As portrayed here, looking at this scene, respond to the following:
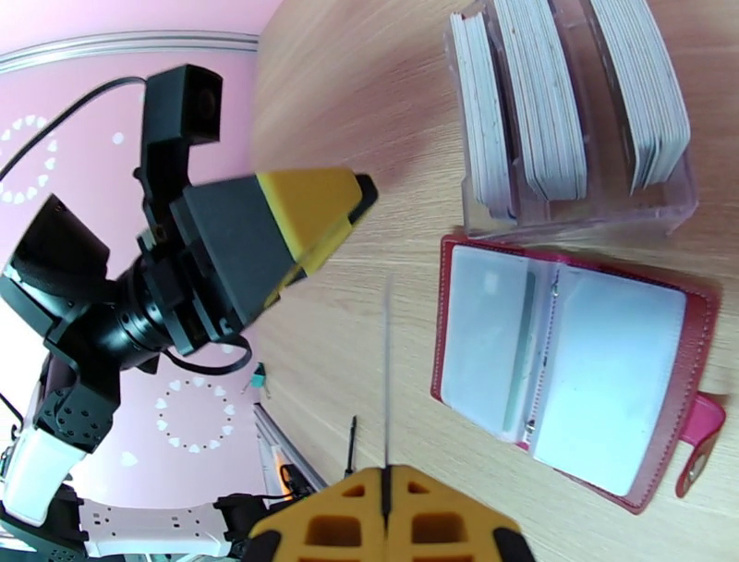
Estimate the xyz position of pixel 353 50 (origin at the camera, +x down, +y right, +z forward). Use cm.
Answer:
(-22.0, -2.7, 30.4)

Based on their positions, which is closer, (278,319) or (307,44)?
(307,44)

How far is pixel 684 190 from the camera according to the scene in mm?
110

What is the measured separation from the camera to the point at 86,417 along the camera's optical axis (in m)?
0.184

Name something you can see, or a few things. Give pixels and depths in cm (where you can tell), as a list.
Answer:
- clear slotted rack [596, 155]
- card holder [480, 334]: 20.0 cm

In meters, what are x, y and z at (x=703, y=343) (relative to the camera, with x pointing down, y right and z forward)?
(0.020, 0.125, 0.108)

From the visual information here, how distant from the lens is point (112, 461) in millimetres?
574

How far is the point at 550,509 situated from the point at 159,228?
245 millimetres

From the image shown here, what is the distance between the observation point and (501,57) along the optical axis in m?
0.118

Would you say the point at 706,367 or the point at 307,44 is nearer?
the point at 706,367

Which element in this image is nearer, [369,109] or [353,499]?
[353,499]

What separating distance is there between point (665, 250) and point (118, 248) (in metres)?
0.731

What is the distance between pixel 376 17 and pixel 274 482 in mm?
750

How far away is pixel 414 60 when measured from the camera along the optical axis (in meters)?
0.237

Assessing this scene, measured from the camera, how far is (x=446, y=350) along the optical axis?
22.6 cm

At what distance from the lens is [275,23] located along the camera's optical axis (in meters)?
0.505

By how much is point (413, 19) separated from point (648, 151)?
0.241m

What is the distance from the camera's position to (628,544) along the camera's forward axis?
0.127 m
